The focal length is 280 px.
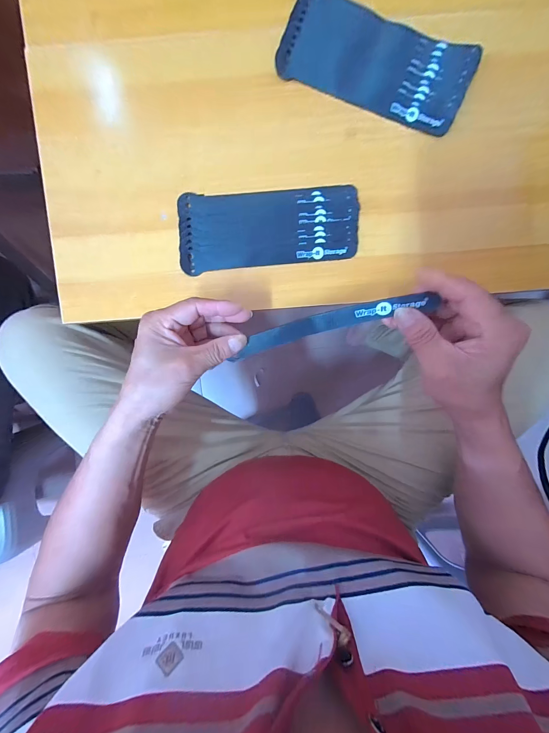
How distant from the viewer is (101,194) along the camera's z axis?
310mm

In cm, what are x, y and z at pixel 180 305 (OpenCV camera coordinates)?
(-8.5, -5.5, 25.1)

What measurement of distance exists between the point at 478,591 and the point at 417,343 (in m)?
0.331

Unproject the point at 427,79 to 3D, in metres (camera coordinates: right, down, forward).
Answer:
(0.164, -0.308, 0.303)

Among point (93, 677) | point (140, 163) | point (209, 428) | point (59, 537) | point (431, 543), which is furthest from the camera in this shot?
point (431, 543)

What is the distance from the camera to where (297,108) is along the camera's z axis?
0.312 meters

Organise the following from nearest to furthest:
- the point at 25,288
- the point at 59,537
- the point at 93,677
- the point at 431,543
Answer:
the point at 93,677, the point at 59,537, the point at 25,288, the point at 431,543

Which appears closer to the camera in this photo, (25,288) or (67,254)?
(67,254)

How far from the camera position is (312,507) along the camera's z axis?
294 millimetres

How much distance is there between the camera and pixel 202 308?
252mm

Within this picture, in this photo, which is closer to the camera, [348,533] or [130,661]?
[130,661]

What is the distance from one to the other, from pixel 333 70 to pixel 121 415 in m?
0.420

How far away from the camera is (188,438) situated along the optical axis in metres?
0.402

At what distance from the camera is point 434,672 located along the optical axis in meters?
0.186

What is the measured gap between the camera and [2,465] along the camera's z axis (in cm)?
49.8

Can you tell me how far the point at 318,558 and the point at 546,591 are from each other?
0.805 ft

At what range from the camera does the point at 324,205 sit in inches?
12.45

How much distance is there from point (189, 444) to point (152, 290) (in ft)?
0.718

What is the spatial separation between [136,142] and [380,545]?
501 mm

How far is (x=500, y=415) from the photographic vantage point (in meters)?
0.243

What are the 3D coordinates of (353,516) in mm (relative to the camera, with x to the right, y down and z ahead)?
(84, 159, 293)

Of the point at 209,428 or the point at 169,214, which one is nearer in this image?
the point at 169,214

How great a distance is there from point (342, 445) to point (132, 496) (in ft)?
0.949
